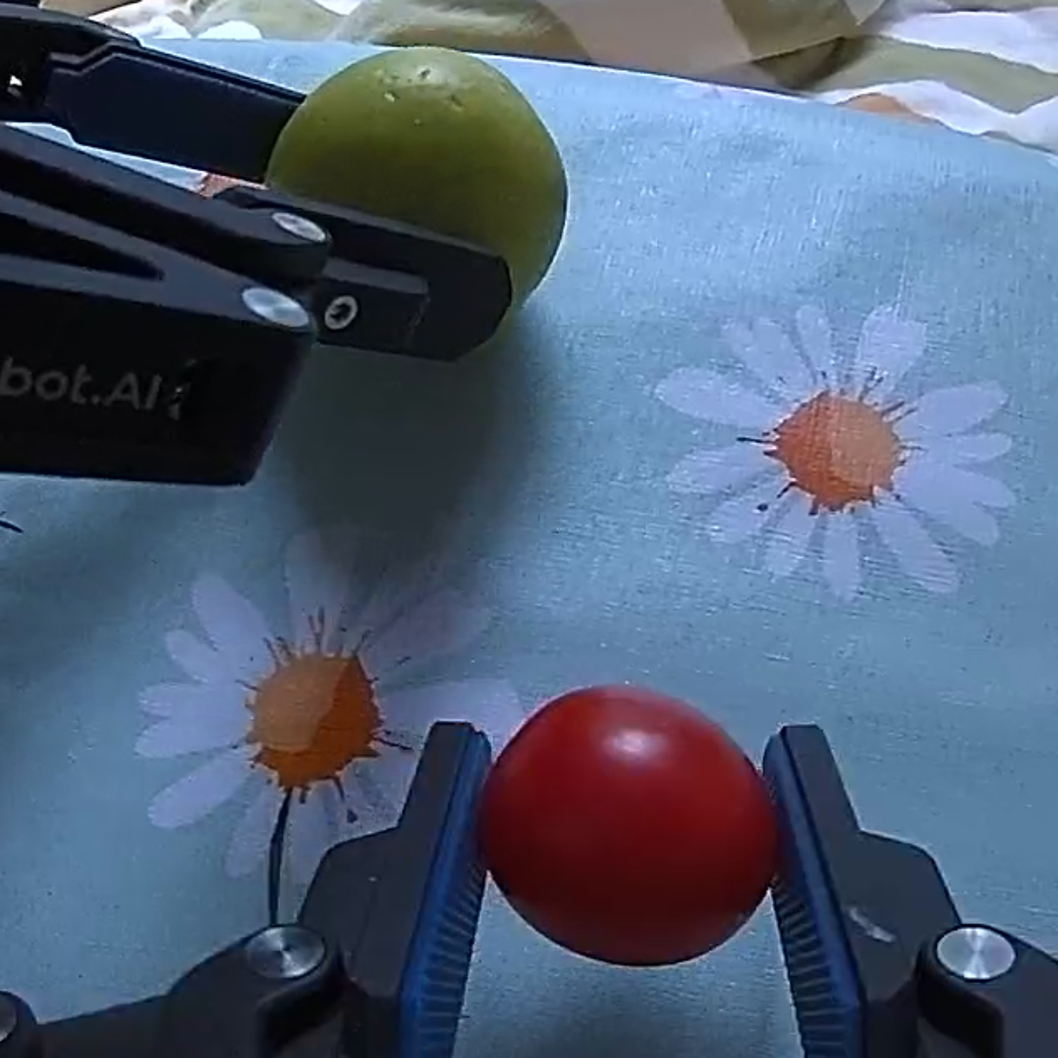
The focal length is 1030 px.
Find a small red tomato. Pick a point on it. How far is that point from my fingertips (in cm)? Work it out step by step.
Where the fingertips would meet: pixel (624, 786), depth ≈ 12.9 cm
Small red tomato: pixel (619, 819), depth ≈ 10.5 cm
Ahead = object depth - fingertip depth = 10.5 - 12.9 = -2.4 cm
Right of the fingertips ≈ -0.1 cm
Down from the fingertips ≈ -0.3 cm
Straight-line distance = sqrt(ahead^2 + right^2 + down^2) = sqrt((-2.4)^2 + (-0.1)^2 + (-0.3)^2) = 2.4 cm
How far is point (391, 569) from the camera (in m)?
0.167
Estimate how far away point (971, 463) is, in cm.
17.2
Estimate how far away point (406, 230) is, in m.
0.140
